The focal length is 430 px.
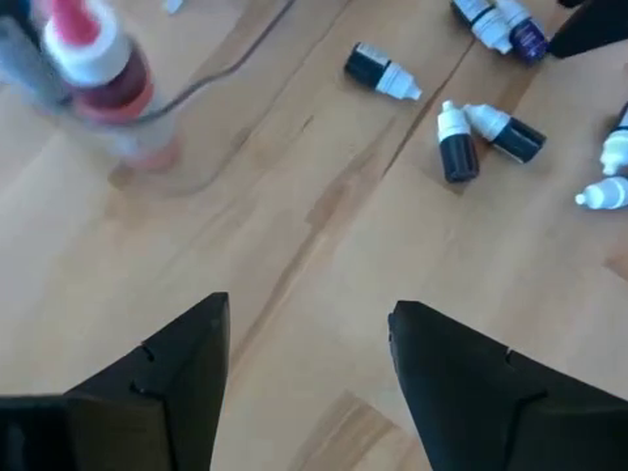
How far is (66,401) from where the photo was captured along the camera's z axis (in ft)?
0.110

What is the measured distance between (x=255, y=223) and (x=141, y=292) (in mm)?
74

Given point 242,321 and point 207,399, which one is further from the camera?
point 242,321

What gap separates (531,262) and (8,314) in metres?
0.293

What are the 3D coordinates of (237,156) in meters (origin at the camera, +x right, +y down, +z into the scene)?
(-0.046, -0.047, 0.247)

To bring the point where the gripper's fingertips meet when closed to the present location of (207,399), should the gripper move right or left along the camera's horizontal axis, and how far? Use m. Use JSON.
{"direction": "left", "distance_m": 0.021}

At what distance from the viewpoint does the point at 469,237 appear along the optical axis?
0.251m

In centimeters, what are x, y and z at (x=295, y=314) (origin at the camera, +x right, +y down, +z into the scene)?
(-1.1, 4.3, 23.1)

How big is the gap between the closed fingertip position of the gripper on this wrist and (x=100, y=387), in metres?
0.061

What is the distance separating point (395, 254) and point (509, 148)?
91mm

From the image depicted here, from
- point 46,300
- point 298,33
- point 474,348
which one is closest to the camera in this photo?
point 474,348

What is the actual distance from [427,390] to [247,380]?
151 millimetres

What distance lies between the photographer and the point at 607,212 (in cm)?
26.4

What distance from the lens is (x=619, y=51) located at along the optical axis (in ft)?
0.953

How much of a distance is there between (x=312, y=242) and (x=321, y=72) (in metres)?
0.108

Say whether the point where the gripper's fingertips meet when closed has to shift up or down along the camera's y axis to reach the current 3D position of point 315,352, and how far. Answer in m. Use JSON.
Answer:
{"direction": "down", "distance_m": 0.043}

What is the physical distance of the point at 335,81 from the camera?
26.5cm

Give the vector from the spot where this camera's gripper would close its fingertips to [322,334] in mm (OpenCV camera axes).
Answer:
(4, 33, 120)

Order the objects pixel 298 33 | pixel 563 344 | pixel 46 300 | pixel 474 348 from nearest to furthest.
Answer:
1. pixel 474 348
2. pixel 46 300
3. pixel 563 344
4. pixel 298 33

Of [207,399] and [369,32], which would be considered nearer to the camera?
[207,399]

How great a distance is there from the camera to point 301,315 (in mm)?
231

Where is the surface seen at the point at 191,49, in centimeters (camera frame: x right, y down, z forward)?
(-7.7, -11.7, 26.0)

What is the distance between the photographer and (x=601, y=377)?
24.1 cm

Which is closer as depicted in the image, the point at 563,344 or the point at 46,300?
the point at 46,300

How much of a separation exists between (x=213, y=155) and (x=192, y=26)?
8.9 centimetres

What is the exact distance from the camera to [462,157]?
0.801ft

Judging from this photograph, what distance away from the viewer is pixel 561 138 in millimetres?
272
